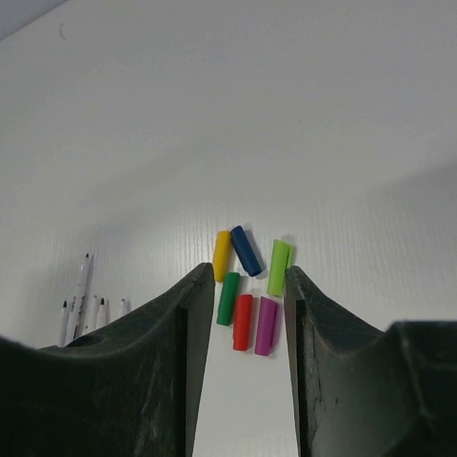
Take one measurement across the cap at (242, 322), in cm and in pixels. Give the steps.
True span ≈ 4.1 cm
Opposite edges: (240, 351), (244, 294)
Span in pixels = √((244 - 240)² + (351 - 294)²) = 57 px
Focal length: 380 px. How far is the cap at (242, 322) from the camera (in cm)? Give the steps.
Depth = focal length · true span / span in pixels = 380 · 4.1 / 57 = 27.3 cm
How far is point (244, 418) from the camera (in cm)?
26.9
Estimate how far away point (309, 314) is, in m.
0.092
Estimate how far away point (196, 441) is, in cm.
28.0
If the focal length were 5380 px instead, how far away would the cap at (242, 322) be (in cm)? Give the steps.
Depth = focal length · true span / span in pixels = 5380 · 4.1 / 57 = 387.0 cm
